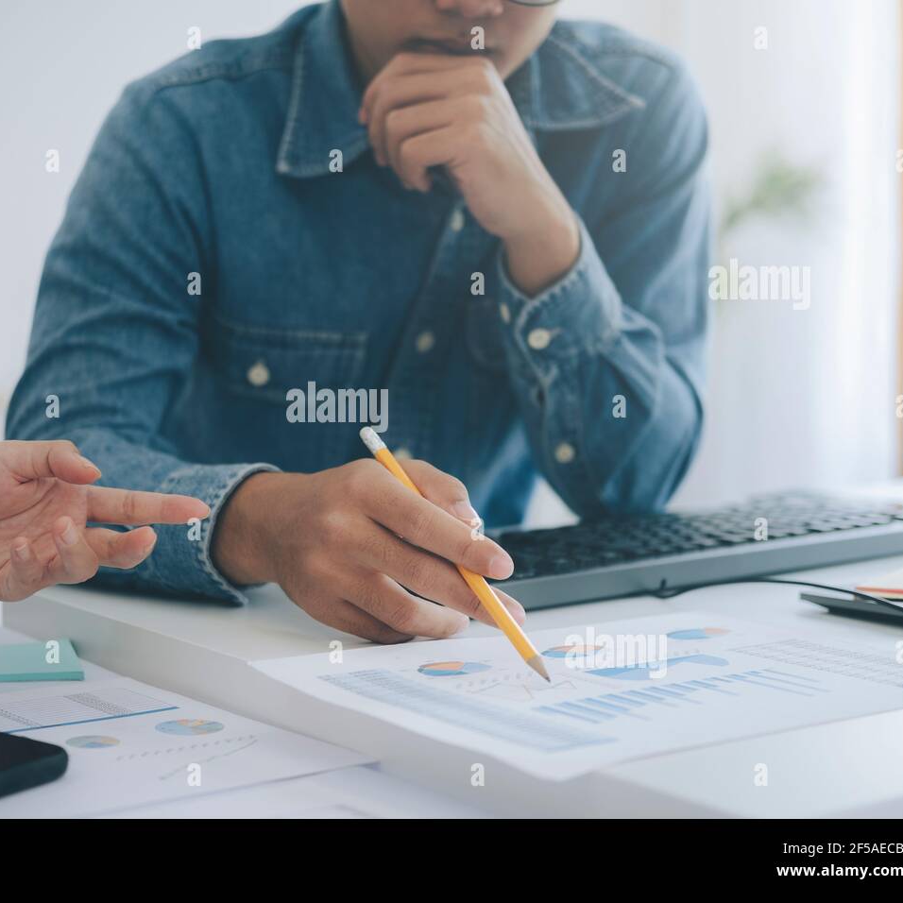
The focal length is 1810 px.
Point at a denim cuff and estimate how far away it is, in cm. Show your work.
Pixel: (563, 309)
Opposite edges: (508, 328), (618, 290)
Span in the image = sqrt((618 - 508)**2 + (328 - 290)**2) = 116 px
Real span ~ 8.2 cm
Depth = focal length * real span / span in the image = 1810 * 8.2 / 116 = 127.9 cm
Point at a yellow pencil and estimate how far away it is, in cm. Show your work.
Pixel: (467, 574)
Opposite edges: (363, 429), (547, 682)
Span in the image = sqrt((547 - 363)**2 + (682 - 429)**2) = 313 px
Real span ~ 15.2 cm
Depth = focal length * real span / span in the image = 1810 * 15.2 / 313 = 87.9 cm
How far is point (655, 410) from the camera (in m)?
1.36
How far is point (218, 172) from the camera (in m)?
1.39
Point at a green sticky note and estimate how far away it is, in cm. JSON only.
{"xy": [6, 662], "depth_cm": 96.3}
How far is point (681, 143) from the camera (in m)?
1.53
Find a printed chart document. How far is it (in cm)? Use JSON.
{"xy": [135, 748], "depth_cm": 82.1}
